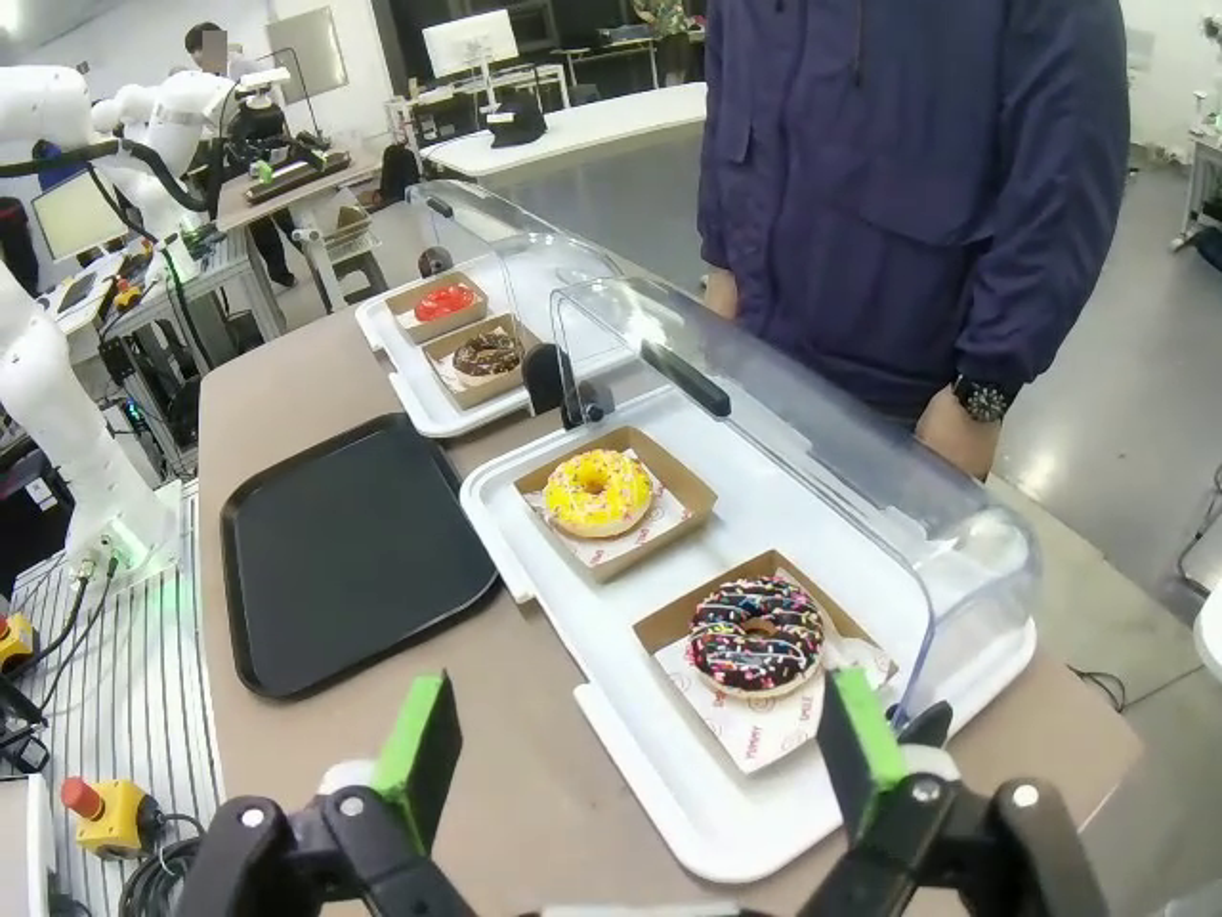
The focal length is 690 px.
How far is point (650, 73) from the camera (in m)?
4.687
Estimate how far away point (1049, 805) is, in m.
0.077
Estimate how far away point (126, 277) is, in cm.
209.3
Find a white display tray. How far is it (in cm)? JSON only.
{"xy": [732, 826], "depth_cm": 38.2}
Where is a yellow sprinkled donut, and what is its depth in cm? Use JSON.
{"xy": [600, 491], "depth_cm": 60.6}
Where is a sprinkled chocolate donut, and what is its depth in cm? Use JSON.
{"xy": [757, 631], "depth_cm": 46.1}
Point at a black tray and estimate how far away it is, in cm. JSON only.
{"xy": [350, 543], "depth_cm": 64.2}
